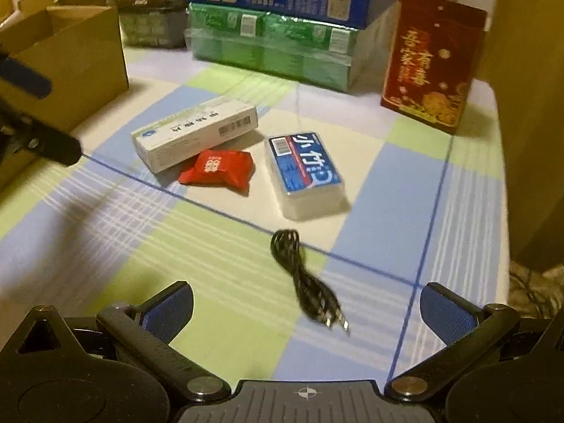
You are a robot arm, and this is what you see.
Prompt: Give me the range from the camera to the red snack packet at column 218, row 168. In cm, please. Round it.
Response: About 31 centimetres.

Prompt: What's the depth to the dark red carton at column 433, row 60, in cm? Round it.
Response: About 36 centimetres.

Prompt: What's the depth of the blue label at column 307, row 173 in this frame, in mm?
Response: About 300 millimetres.

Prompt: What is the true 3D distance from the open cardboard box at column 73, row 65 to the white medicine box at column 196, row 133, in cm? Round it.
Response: About 21 centimetres.

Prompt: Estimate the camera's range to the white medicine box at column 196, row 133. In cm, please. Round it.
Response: About 32 centimetres.

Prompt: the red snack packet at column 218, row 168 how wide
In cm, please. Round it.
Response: About 4 centimetres.

